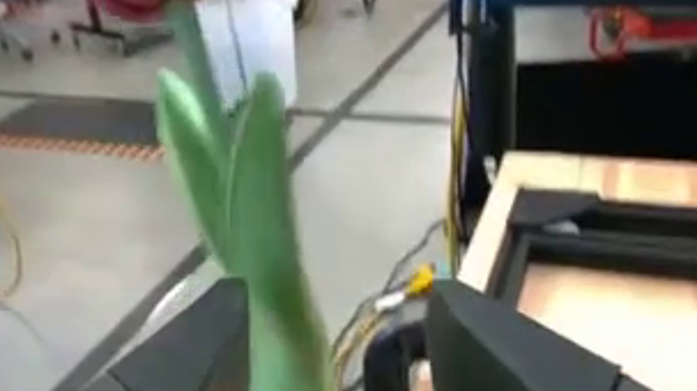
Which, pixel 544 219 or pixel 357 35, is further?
pixel 357 35

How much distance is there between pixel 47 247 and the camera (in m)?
2.31

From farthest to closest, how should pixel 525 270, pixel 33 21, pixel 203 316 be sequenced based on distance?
pixel 33 21 → pixel 525 270 → pixel 203 316

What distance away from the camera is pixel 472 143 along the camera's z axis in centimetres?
105.5

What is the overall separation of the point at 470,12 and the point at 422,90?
2.35 m

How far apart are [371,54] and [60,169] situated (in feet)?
5.35

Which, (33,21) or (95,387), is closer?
(95,387)

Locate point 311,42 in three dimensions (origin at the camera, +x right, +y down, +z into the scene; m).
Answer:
(-0.208, -0.828, 4.013)

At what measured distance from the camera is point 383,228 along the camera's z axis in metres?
2.25

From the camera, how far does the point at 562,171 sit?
0.66 meters

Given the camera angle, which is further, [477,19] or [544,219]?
[477,19]

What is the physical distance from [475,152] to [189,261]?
1323mm

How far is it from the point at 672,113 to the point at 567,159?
509 millimetres

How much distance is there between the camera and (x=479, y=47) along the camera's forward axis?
972 millimetres

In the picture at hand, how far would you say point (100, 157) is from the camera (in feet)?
9.61

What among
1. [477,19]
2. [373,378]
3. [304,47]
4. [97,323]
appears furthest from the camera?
[304,47]

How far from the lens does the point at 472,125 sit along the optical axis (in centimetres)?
104.2

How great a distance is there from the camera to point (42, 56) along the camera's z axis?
431.1 cm

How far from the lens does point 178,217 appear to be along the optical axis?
2.43 meters

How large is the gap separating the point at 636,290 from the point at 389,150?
7.316 ft

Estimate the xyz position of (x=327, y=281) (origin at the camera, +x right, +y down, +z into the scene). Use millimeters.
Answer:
(-61, 232, 2029)

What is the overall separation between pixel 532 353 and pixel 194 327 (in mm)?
37

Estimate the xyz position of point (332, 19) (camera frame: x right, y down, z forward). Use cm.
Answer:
(-10.4, -102.9, 433.9)
